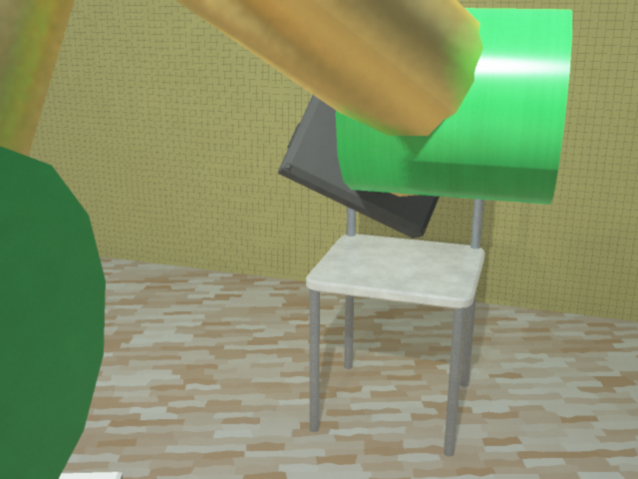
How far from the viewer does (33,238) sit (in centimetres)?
15.1

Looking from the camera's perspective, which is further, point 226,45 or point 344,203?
point 226,45

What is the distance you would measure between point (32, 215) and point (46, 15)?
0.051m

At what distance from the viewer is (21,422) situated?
6.00 inches

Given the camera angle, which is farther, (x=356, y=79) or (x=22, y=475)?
(x=356, y=79)

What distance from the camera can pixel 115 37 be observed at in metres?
3.032

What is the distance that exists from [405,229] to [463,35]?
199 mm

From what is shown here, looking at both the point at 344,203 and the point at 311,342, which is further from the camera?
the point at 311,342

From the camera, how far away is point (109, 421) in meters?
2.108

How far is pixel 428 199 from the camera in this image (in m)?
0.465

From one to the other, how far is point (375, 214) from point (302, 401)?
5.996 feet

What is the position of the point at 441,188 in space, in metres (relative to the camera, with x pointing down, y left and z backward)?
(-0.022, -0.053, -0.316)

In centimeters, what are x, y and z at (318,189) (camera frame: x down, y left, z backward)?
(-3.2, 0.0, -46.2)

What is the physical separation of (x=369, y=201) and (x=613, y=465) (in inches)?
69.26

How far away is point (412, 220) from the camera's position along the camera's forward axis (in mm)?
462

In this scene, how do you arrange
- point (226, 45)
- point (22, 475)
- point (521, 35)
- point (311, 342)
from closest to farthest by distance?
point (22, 475) → point (521, 35) → point (311, 342) → point (226, 45)

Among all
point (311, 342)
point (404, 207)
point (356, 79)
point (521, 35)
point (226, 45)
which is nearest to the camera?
point (356, 79)

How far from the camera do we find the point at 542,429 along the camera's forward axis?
2.082 metres

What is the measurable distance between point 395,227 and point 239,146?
260.2 centimetres

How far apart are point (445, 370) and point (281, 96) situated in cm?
124.9

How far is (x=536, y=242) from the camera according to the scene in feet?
9.134

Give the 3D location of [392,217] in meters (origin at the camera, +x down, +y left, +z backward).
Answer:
(-0.014, -0.046, -0.461)

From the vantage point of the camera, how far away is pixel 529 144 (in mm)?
287
